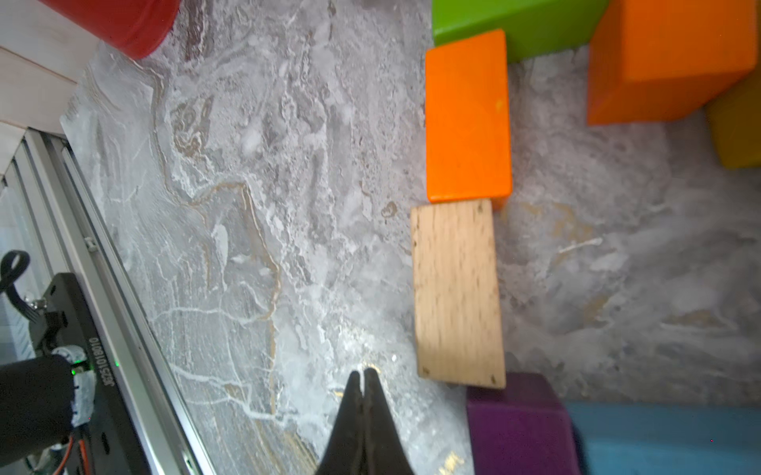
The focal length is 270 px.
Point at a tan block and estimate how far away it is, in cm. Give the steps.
Pixel: (458, 315)
Edge pixels: (414, 298), (498, 293)
Apparent size = √((498 - 414)² + (298 - 293)²) = 84 px
Real size ≈ 2.8 cm
Depth = focal length × real size / apparent size = 270 × 2.8 / 84 = 9.0 cm
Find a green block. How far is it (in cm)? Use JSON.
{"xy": [545, 27], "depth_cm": 10.0}
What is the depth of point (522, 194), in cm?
11.3
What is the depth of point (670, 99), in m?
0.086
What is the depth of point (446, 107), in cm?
10.1
